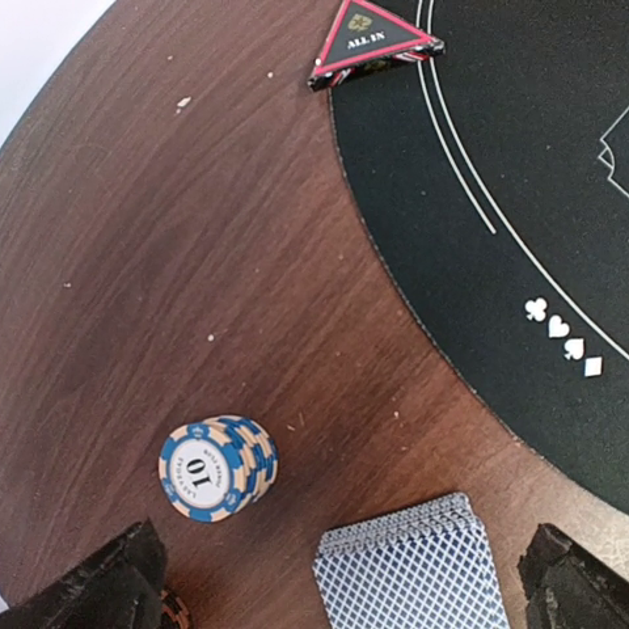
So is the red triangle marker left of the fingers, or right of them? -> right
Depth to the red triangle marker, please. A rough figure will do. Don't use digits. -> nineteen centimetres
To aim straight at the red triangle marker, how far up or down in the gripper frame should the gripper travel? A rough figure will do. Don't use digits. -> up by fourteen centimetres
